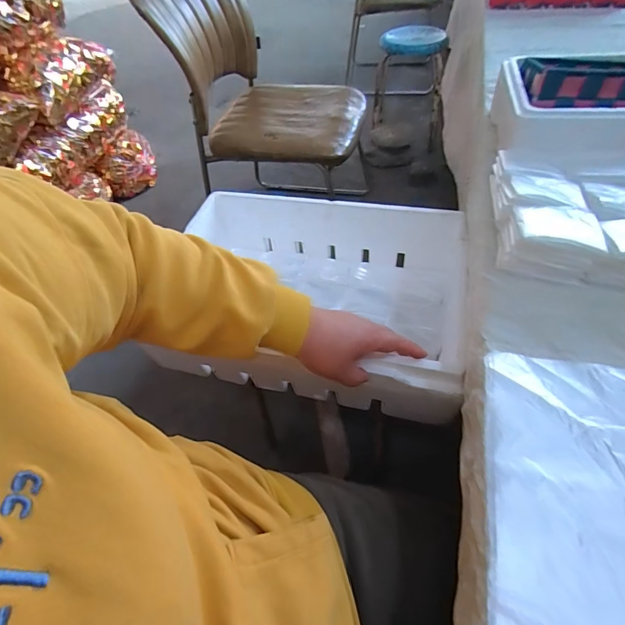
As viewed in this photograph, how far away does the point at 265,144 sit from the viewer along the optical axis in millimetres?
964

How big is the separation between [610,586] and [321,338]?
0.287m

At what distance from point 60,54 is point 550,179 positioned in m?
1.420

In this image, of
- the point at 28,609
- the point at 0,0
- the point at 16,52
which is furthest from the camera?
the point at 16,52

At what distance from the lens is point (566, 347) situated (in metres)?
0.372

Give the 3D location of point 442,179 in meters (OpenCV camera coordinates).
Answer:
(0.501, -0.516, 1.470)

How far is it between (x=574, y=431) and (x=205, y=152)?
39.57 inches

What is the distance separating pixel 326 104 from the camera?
1.113m

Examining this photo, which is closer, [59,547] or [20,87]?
[59,547]

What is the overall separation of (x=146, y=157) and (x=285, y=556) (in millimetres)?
1542

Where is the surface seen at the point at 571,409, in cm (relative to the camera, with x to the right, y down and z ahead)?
(22.6, 8.5, 33.2)

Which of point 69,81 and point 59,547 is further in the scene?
point 69,81

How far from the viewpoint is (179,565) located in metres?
0.173

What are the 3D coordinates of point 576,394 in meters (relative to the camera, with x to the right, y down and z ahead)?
(0.235, 0.073, 0.338)

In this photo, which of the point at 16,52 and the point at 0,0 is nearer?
the point at 0,0

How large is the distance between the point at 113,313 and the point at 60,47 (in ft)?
4.512

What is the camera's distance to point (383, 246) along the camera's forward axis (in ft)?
2.189

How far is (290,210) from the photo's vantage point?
65.5 centimetres

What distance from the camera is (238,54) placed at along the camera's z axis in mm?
1060

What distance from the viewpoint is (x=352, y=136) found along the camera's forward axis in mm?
1028

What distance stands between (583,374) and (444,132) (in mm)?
1541

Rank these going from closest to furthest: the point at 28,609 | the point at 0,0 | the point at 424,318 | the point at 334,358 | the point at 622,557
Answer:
1. the point at 28,609
2. the point at 622,557
3. the point at 334,358
4. the point at 424,318
5. the point at 0,0

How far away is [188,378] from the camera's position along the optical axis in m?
0.922
